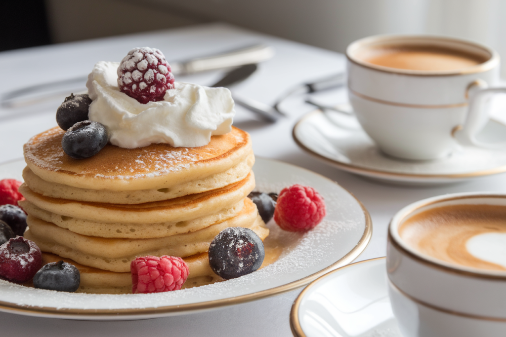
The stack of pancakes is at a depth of 32 cm.
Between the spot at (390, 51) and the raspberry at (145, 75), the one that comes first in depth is the raspberry at (145, 75).
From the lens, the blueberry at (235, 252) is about 31 cm away.
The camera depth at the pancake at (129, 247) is 32 cm.
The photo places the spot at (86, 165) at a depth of 32 cm.
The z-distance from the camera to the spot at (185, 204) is 32 cm.
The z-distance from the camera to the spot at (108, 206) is 32 cm.
